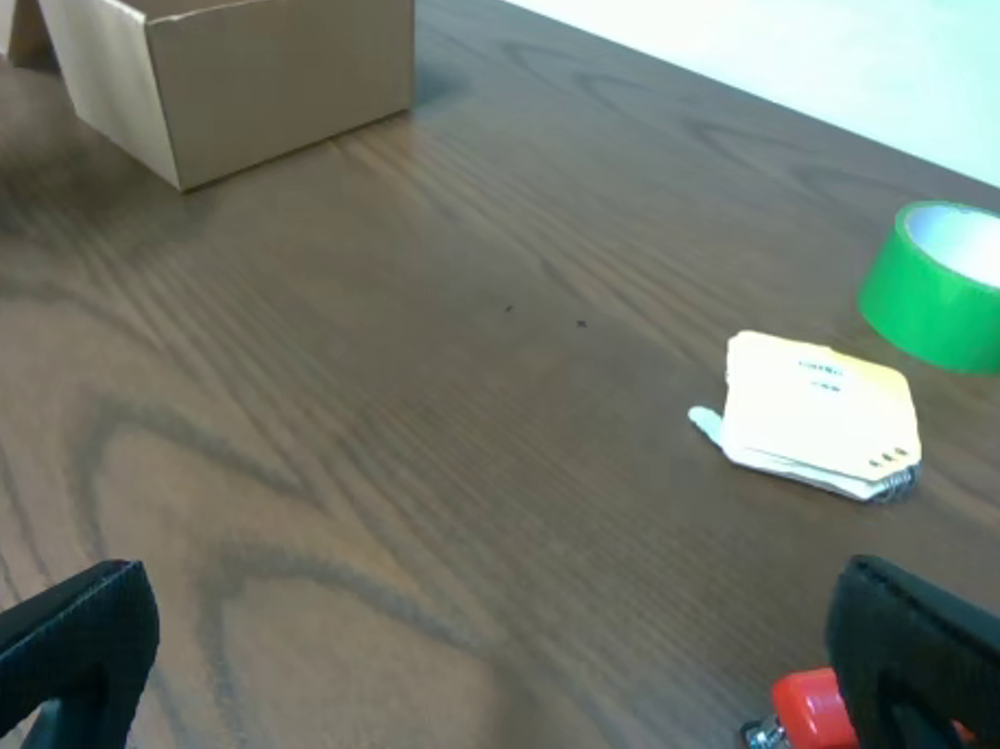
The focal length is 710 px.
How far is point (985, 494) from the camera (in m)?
0.30
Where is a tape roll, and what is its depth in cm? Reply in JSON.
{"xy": [970, 282], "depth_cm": 33.5}
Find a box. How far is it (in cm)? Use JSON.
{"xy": [228, 60], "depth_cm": 39.6}
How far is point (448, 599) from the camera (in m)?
0.25
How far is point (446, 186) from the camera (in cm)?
45.4
